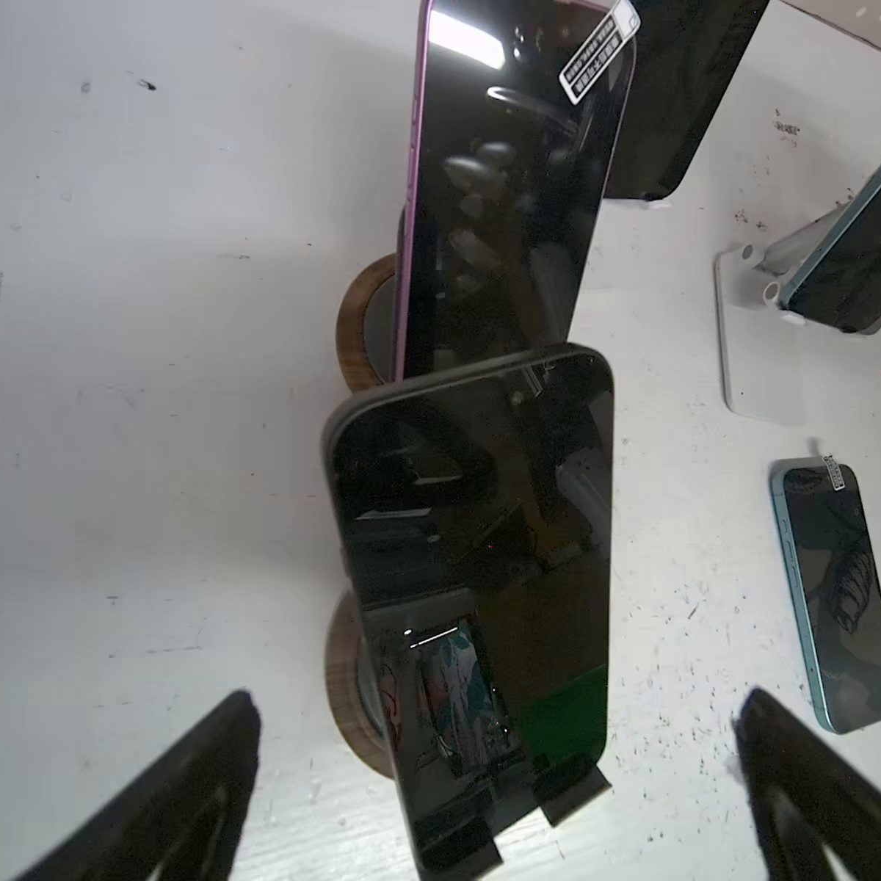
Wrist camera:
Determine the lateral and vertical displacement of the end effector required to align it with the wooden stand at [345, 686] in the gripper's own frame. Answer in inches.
Left 2.4 in, down 3.4 in
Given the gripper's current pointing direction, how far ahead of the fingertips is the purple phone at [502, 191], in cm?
Approx. 11.7 cm
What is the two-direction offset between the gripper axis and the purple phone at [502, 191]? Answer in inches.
Right 0.1 in, up 3.2 in
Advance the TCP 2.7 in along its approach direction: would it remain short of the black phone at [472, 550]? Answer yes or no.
No
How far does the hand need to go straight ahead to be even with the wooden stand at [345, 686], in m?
Approx. 0.071 m
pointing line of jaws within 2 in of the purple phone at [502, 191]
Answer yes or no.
No
